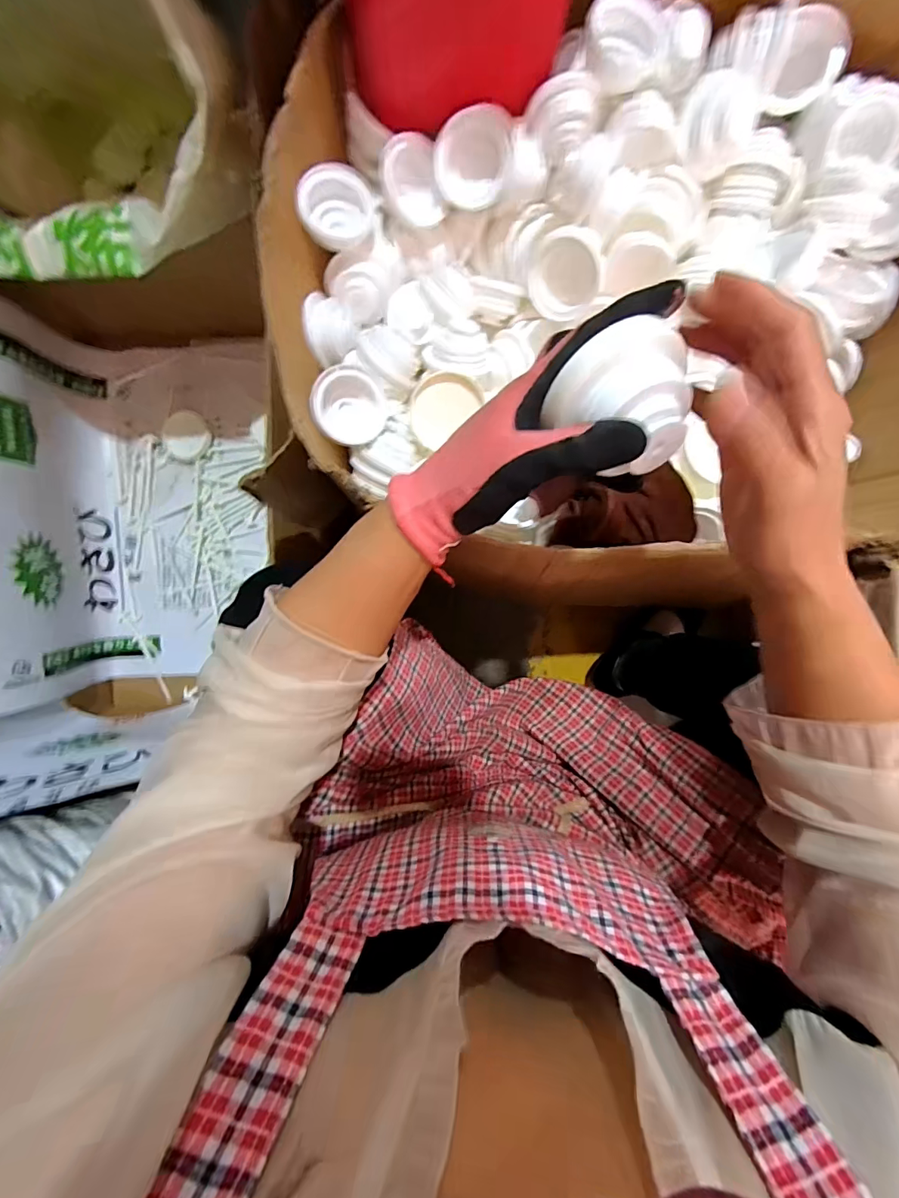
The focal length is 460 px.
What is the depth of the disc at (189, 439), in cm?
78.8
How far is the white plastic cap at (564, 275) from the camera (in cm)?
48.8
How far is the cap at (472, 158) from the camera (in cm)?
44.6
